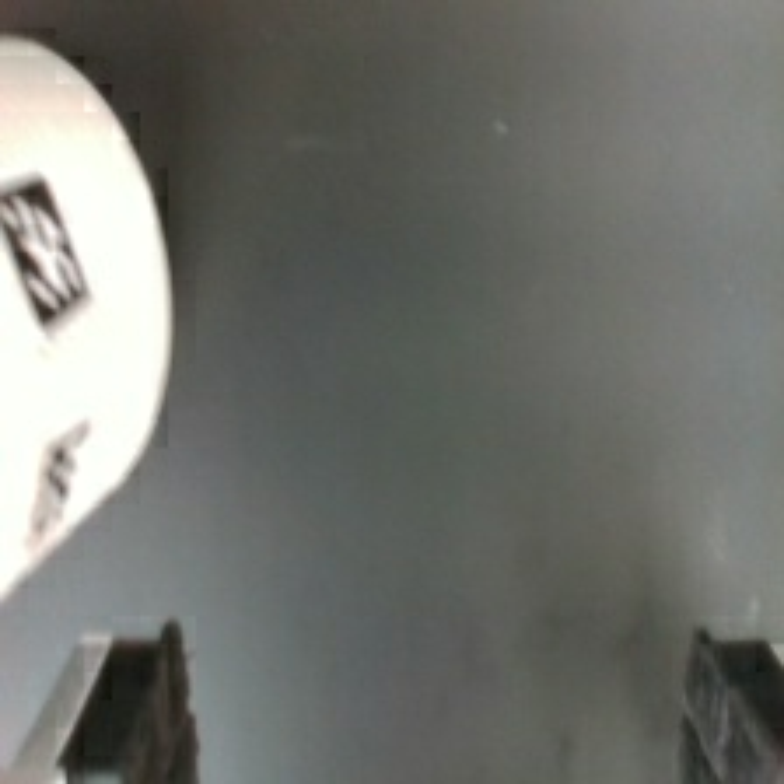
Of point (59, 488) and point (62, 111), point (59, 488) is higher.
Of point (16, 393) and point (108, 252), point (16, 393) is higher.
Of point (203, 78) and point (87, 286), point (203, 78) is lower.
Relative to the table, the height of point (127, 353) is 2.6 cm.
